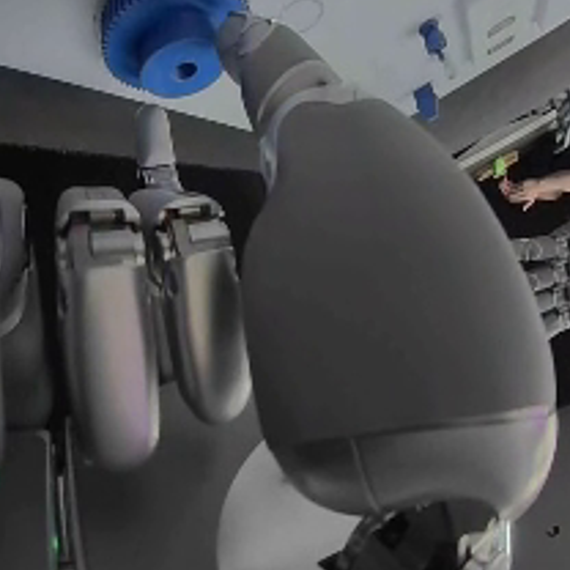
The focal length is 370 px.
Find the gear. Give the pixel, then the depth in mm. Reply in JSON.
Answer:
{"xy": [176, 26], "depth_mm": 107}

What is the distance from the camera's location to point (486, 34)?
0.703 feet

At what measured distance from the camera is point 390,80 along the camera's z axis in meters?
0.251

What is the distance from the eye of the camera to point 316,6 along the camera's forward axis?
145 millimetres

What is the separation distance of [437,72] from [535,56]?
0.191 metres

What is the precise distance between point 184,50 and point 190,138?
128 millimetres

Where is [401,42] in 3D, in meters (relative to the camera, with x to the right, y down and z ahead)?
(0.076, -0.117, 0.202)

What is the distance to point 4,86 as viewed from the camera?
0.124m

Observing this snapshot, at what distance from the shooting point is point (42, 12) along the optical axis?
9.4 centimetres

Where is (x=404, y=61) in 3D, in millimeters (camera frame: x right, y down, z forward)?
(86, -120, 228)

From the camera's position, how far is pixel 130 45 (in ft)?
0.366

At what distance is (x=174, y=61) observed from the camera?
0.116m

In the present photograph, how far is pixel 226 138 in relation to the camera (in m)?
0.255

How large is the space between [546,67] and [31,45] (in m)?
0.555

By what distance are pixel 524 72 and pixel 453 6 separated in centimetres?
29.5
